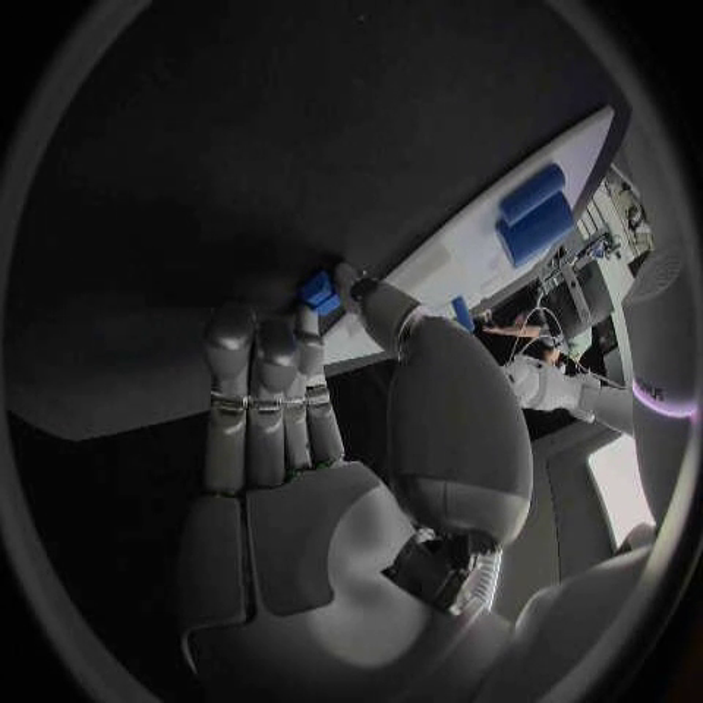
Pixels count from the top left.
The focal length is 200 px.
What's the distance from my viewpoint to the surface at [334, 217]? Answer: Roughly 7.7cm.
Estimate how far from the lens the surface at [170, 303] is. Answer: Roughly 7.3cm.
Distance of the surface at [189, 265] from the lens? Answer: Roughly 6.2cm.
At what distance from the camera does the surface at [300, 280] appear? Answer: Roughly 10.9cm.
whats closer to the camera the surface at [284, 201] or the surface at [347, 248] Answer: The surface at [284, 201].
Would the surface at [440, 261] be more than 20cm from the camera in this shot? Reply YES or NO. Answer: NO.
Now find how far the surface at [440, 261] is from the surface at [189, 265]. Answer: Roughly 13.6cm.
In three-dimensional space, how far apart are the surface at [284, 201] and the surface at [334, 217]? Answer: Roughly 2.4cm.
